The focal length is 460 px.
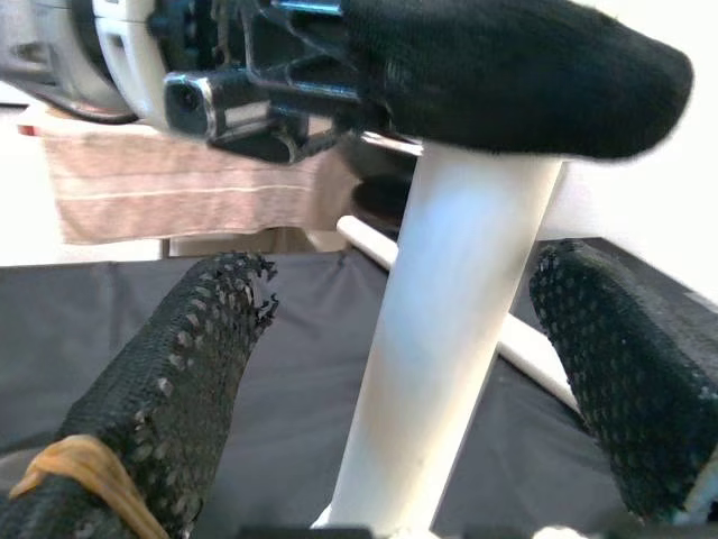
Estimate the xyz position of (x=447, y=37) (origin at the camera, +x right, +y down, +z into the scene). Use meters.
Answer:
(0.013, -0.033, 0.067)

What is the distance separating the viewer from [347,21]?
0.07m

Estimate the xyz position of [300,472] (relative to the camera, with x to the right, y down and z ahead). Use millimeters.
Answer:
(-36, 124, 272)

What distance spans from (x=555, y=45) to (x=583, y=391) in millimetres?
58

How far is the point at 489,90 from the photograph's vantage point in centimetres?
6.4

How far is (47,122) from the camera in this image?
0.75 metres

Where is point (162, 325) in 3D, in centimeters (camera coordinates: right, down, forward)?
(-3.0, 0.9, 6.8)

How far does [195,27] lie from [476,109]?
0.09m

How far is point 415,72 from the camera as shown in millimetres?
71

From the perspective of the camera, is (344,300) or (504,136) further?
(344,300)

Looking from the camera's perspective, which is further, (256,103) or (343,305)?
(343,305)

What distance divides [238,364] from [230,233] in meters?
0.91

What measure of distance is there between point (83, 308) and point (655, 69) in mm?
400

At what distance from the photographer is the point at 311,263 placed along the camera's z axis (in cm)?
49.9

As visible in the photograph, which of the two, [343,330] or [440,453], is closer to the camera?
[440,453]

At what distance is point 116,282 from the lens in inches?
15.66

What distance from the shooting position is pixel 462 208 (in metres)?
0.08

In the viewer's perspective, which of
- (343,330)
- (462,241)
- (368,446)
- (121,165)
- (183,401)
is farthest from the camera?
(121,165)

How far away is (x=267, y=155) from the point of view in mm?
122

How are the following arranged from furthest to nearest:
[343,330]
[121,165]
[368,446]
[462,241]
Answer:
[121,165] → [343,330] → [368,446] → [462,241]

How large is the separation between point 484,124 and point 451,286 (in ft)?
0.10

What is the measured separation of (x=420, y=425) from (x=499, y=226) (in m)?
0.05

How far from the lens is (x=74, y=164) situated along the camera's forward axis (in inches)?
30.87
